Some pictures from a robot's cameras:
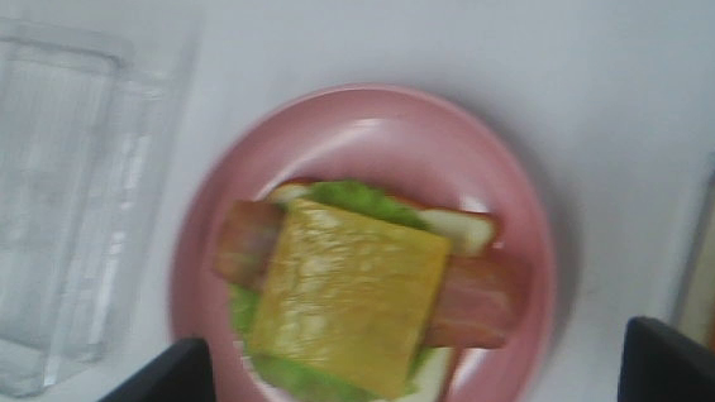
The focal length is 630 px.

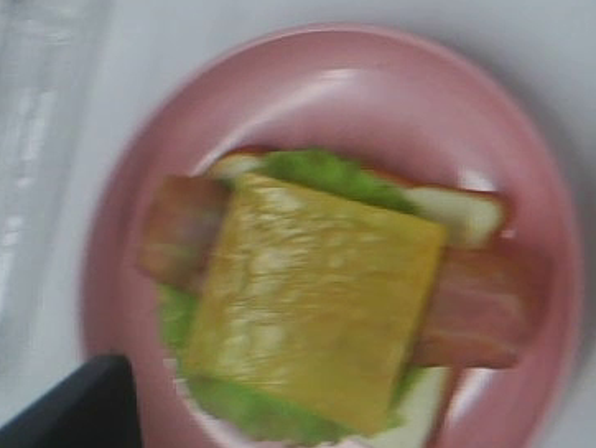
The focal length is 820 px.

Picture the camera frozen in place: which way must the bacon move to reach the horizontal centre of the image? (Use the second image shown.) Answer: right
